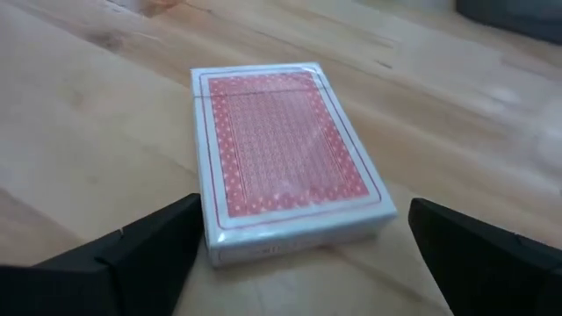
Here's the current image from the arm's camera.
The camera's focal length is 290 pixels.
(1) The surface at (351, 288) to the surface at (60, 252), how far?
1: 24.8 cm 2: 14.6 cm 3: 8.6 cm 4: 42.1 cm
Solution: 3
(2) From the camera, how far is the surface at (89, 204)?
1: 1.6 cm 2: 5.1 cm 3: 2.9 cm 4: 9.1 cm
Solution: 4
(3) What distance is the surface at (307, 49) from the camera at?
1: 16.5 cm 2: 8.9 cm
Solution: 1
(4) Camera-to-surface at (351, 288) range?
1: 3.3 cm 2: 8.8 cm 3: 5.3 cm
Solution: 2
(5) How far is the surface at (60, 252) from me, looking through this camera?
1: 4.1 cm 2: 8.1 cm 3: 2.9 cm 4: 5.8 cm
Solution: 2
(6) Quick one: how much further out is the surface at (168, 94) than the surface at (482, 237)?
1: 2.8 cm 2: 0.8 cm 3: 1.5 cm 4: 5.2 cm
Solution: 4
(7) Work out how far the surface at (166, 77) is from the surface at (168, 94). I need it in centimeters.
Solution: 1.2 cm.
